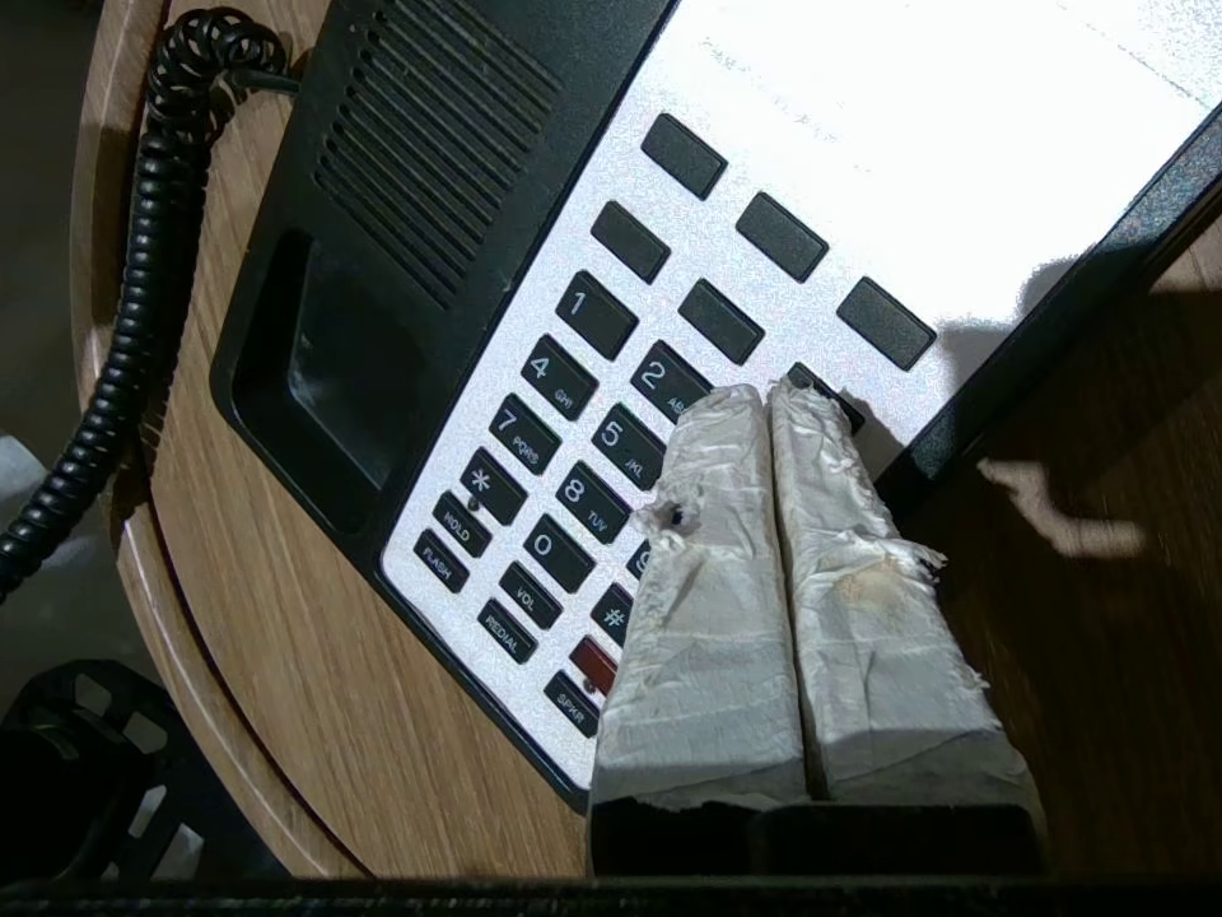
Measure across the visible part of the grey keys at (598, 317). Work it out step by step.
Actual size: about 1.6 cm
Edge pixels: (567, 288), (625, 342)
Size in pixels = sqrt((625 - 567)^2 + (342 - 288)^2) = 79 px
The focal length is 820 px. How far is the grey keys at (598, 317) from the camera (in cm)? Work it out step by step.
Distance from the camera = focal length * actual size / size in pixels = 820 * 1.6 / 79 = 16.6 cm
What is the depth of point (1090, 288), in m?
0.118
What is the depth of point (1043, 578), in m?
0.167
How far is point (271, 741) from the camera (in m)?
0.266
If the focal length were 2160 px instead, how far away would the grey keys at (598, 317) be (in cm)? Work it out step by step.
Distance from the camera = focal length * actual size / size in pixels = 2160 * 1.6 / 79 = 43.7 cm
